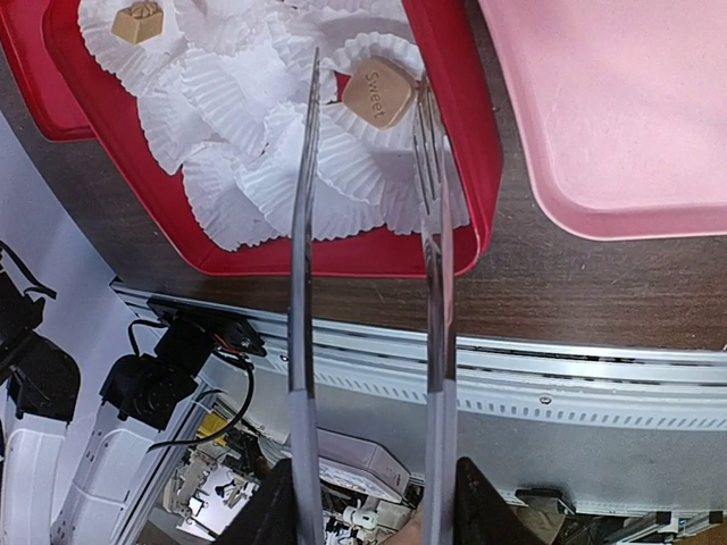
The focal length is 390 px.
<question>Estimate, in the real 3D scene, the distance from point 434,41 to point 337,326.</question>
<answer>It comes to 0.270 m.</answer>
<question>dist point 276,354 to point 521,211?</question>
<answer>It's about 0.330 m.</answer>
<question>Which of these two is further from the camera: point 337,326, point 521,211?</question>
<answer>That's point 337,326.</answer>
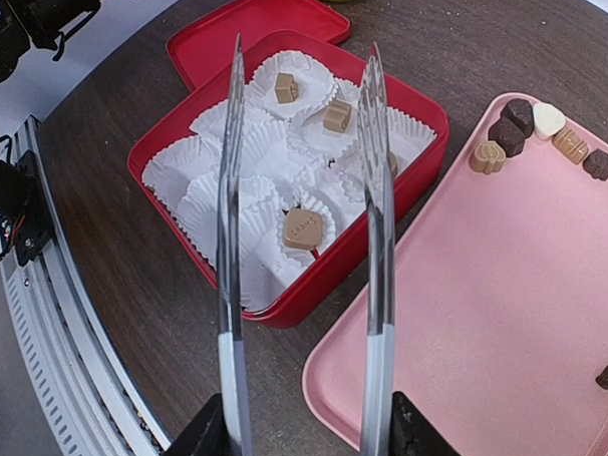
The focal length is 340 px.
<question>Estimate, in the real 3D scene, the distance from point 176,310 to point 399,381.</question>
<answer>It comes to 0.175 m.</answer>
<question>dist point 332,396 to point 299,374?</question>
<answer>It's about 0.027 m.</answer>
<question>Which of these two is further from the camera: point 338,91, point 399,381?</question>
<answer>That's point 338,91.</answer>
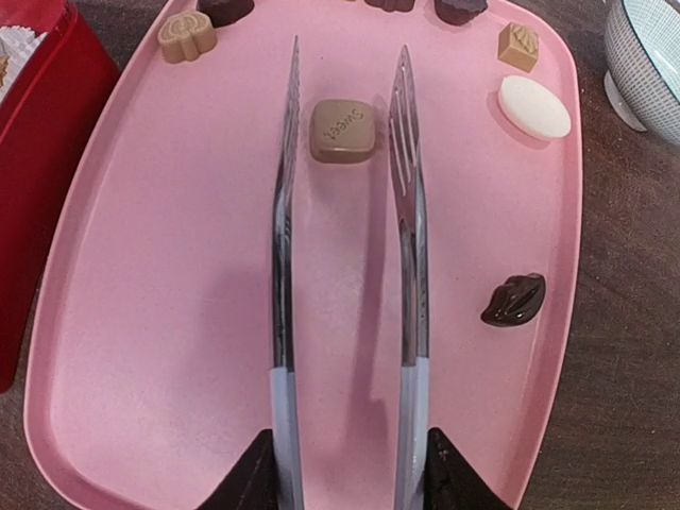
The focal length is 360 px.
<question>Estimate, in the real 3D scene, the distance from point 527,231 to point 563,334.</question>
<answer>It comes to 0.049 m.</answer>
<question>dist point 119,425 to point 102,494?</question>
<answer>It's about 0.039 m.</answer>
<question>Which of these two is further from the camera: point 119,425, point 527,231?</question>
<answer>That's point 527,231.</answer>
